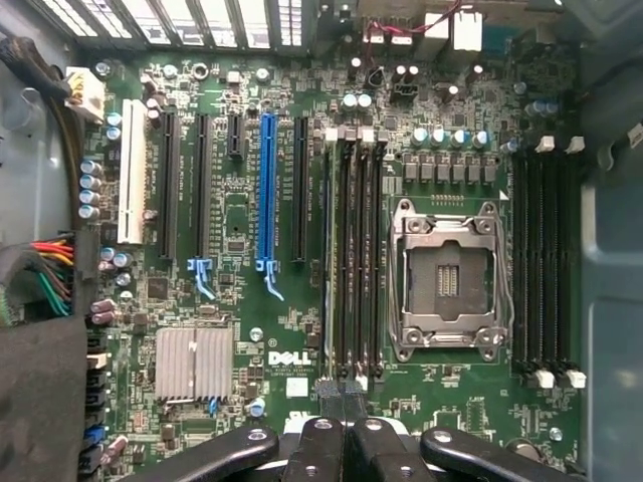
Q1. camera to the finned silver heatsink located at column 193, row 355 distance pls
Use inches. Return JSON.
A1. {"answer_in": 9.4}

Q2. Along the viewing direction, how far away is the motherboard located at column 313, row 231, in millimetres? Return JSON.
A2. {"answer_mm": 254}

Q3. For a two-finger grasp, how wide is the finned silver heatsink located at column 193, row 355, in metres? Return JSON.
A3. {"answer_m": 0.045}

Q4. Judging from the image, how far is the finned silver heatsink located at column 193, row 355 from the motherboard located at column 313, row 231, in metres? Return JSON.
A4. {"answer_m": 0.106}

